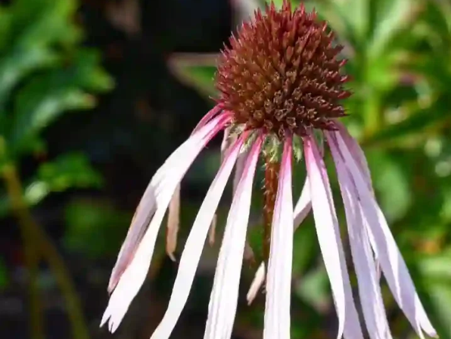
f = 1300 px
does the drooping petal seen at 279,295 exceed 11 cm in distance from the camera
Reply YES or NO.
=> YES.
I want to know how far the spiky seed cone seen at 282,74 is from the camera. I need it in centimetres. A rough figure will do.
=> Roughly 30 cm.
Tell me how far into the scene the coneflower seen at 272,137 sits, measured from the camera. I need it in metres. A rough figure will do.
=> Roughly 0.29 m.
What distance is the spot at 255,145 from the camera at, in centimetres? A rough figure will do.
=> Roughly 29 cm.
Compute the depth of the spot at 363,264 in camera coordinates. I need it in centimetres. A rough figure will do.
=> Roughly 28 cm.
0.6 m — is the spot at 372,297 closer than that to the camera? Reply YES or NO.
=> YES.
